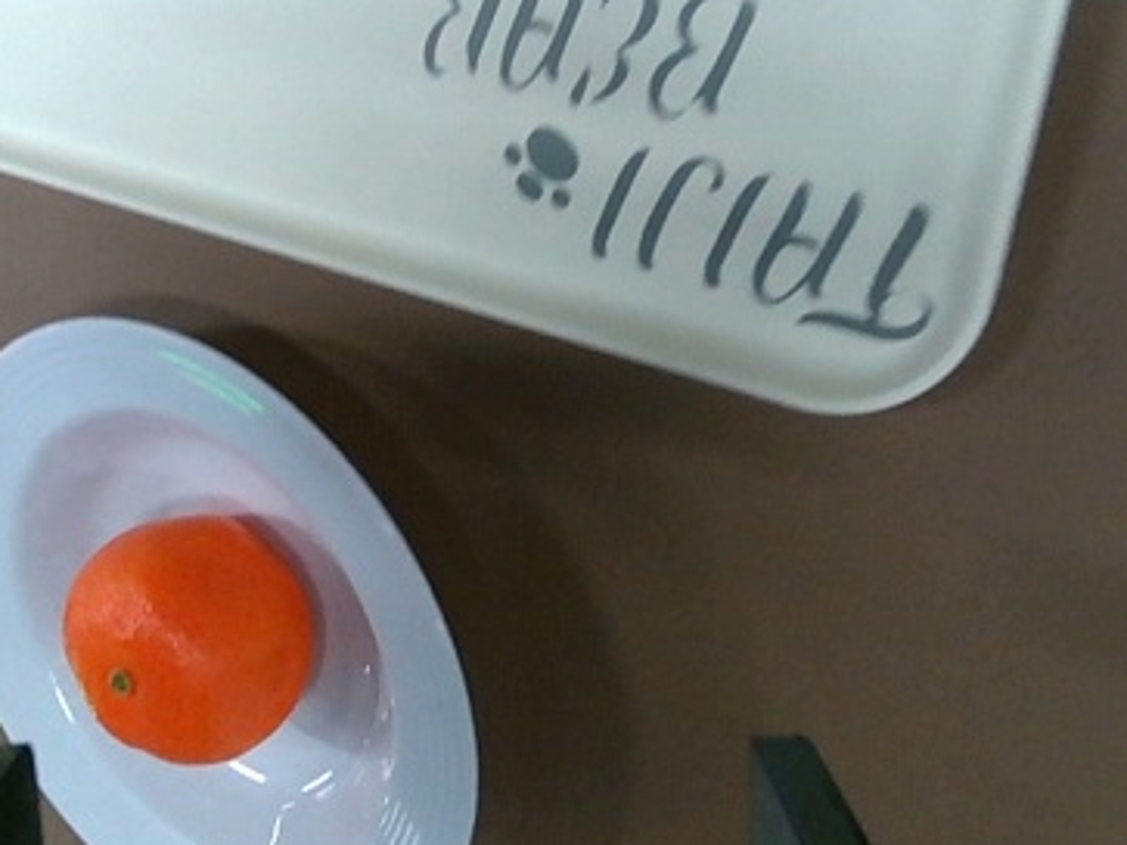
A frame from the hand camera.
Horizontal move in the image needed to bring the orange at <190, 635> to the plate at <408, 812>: right.
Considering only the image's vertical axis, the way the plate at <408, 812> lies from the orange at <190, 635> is down.
